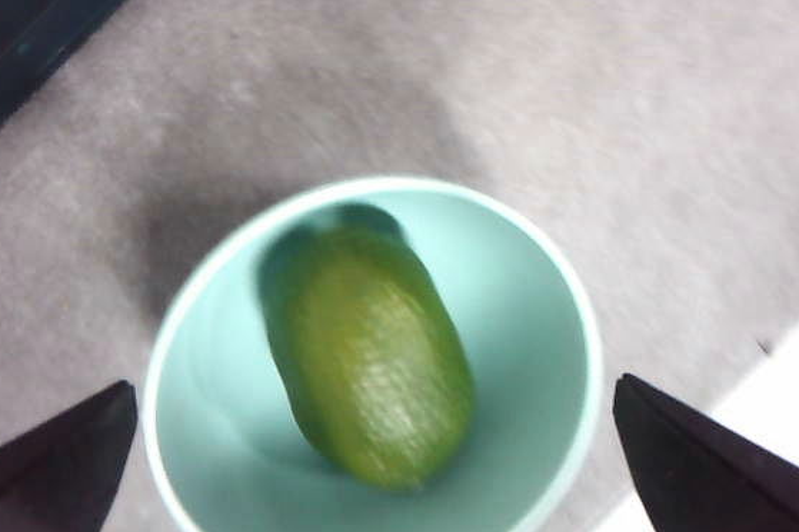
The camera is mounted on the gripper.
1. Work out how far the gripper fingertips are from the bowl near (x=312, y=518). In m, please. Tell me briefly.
The separation between the fingertips and the bowl measures 0.09m.
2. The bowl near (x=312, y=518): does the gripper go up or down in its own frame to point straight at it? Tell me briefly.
Move down.
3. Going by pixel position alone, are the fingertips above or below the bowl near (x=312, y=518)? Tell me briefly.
In the shot, the fingertips are above the bowl near (x=312, y=518).
